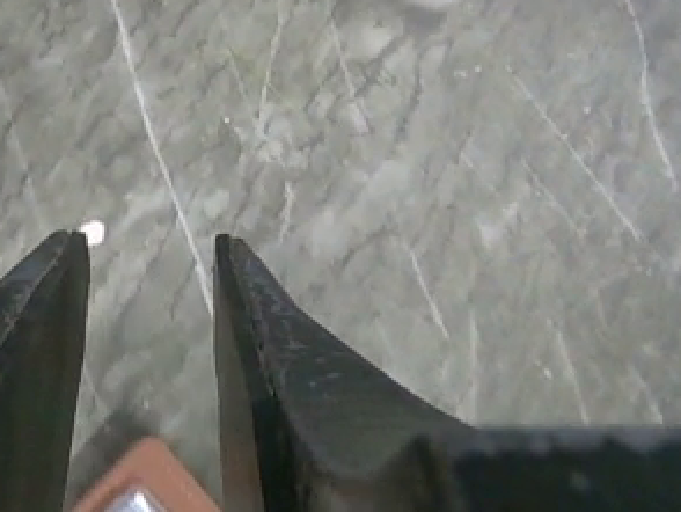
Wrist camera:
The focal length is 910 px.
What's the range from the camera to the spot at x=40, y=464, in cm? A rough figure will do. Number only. 10
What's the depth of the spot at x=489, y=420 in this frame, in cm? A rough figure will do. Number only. 32
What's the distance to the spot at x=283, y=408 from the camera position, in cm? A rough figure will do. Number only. 8
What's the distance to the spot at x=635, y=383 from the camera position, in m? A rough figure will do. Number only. 0.36
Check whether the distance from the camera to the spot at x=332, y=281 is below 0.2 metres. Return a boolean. False
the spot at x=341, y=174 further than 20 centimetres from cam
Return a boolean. True
